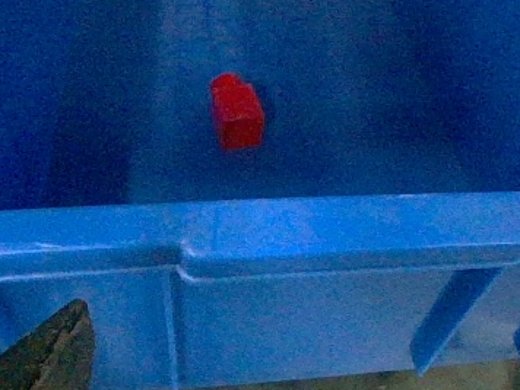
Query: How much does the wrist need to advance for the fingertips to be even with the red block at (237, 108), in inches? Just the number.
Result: 12.8
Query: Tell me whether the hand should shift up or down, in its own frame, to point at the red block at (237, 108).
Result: down
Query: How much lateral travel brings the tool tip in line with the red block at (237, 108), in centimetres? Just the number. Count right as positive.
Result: -4.6
